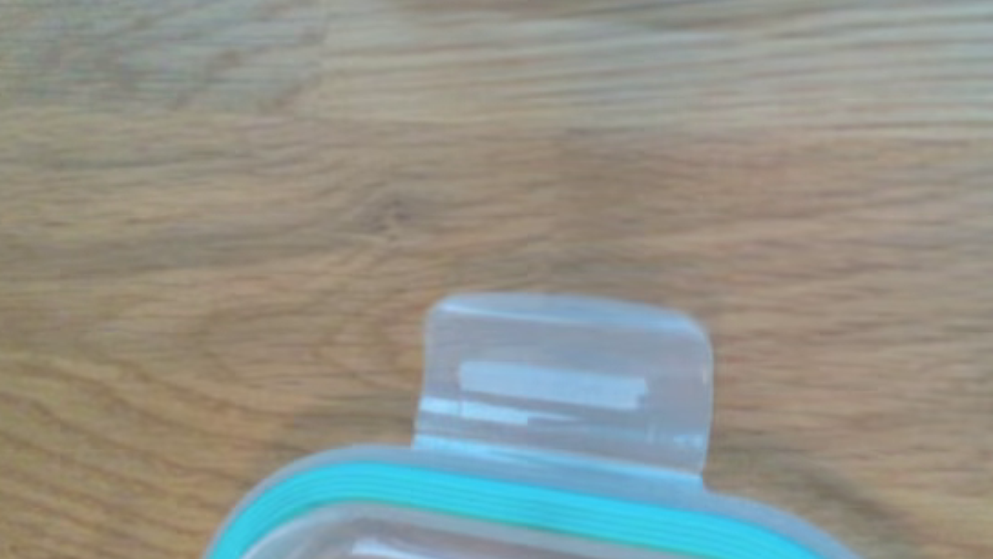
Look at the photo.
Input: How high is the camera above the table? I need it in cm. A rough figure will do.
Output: Around 16 cm.
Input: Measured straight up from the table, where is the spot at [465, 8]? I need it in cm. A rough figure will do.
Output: Around 0 cm.
